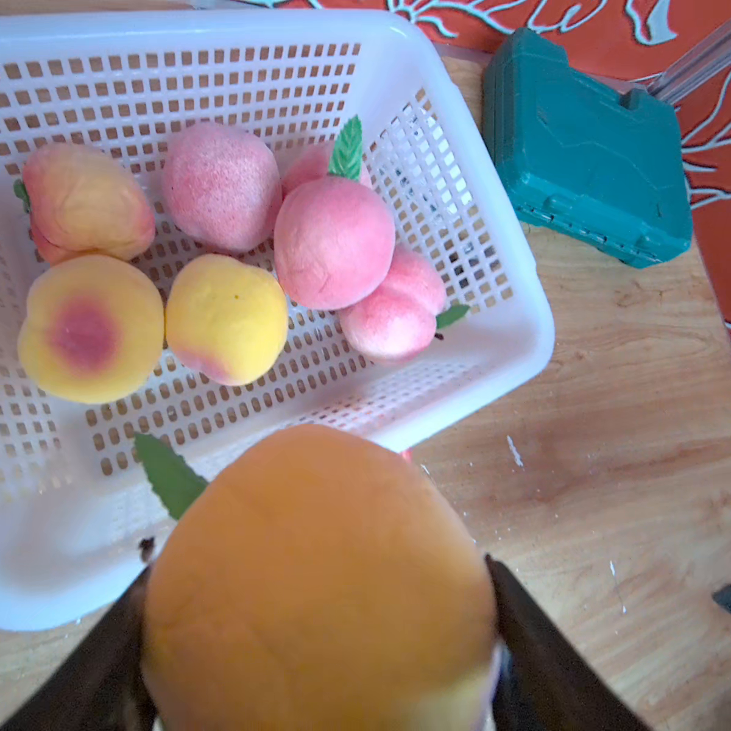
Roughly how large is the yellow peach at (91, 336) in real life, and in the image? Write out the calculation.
Actual size ≈ 7.7 cm
Edge pixels: (78, 401), (108, 256)
Apparent size = √((108 - 78)² + (401 - 256)²) = 148 px
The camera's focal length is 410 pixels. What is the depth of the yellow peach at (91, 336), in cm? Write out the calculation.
Distance = focal length × actual size / apparent size = 410 × 7.7 / 148 = 21.3 cm
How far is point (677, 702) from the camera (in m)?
0.371
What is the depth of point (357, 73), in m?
0.320
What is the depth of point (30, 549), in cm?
18.0
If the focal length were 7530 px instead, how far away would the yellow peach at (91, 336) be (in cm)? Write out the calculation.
Distance = focal length × actual size / apparent size = 7530 × 7.7 / 148 = 391.8 cm
